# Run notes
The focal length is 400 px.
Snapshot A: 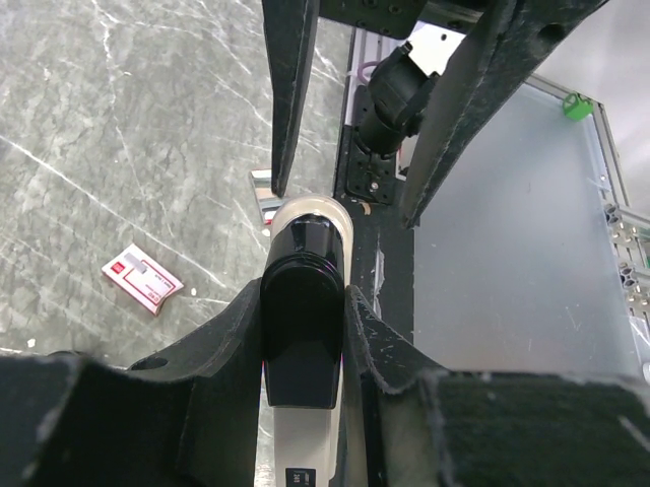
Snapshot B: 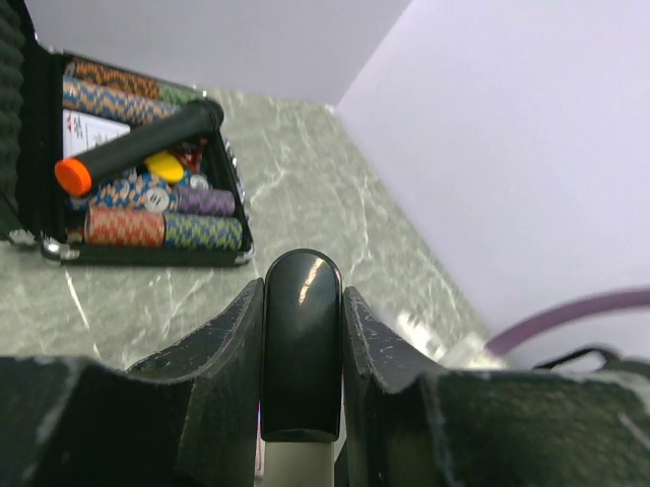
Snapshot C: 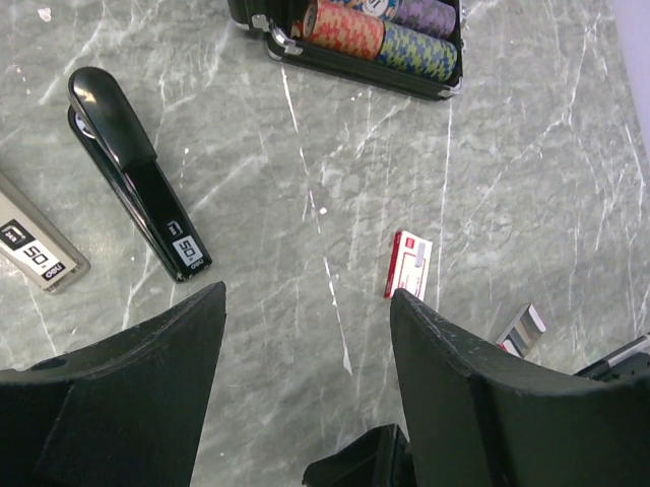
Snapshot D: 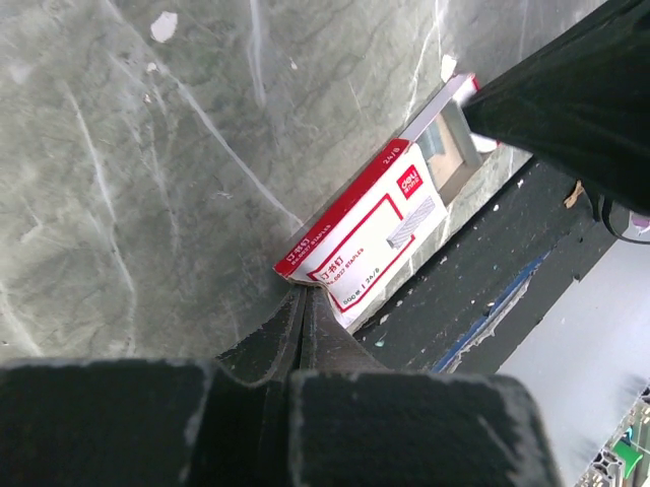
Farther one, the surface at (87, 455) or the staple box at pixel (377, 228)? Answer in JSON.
{"estimate": "staple box at pixel (377, 228)"}

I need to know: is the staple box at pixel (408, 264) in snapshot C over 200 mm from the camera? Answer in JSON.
{"estimate": true}

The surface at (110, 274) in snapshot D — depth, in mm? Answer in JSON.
{"estimate_mm": 113}

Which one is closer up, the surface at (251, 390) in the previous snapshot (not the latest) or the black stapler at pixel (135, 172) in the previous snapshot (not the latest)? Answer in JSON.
{"estimate": "black stapler at pixel (135, 172) in the previous snapshot (not the latest)"}

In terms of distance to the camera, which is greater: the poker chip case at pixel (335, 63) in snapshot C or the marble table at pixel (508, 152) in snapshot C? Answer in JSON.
{"estimate": "marble table"}

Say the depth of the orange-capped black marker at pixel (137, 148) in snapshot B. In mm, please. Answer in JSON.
{"estimate_mm": 418}

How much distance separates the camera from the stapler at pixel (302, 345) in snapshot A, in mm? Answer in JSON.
{"estimate_mm": 89}

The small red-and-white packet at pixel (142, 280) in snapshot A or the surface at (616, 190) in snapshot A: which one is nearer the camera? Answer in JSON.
{"estimate": "small red-and-white packet at pixel (142, 280) in snapshot A"}

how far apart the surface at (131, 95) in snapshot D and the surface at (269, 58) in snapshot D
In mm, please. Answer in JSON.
{"estimate_mm": 41}

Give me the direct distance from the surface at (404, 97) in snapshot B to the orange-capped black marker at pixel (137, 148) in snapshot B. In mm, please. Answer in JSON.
{"estimate_mm": 559}

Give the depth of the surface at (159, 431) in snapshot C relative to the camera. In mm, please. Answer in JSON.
{"estimate_mm": 91}

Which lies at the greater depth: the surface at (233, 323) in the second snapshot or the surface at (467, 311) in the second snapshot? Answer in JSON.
{"estimate": "surface at (467, 311) in the second snapshot"}

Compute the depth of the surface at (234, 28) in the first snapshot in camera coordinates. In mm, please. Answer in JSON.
{"estimate_mm": 574}

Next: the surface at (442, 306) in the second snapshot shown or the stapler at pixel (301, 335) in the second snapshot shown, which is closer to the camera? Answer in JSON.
{"estimate": "stapler at pixel (301, 335) in the second snapshot shown"}

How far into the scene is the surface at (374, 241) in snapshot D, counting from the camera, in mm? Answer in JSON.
{"estimate_mm": 149}

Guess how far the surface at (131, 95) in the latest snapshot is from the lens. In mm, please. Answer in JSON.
{"estimate_mm": 101}

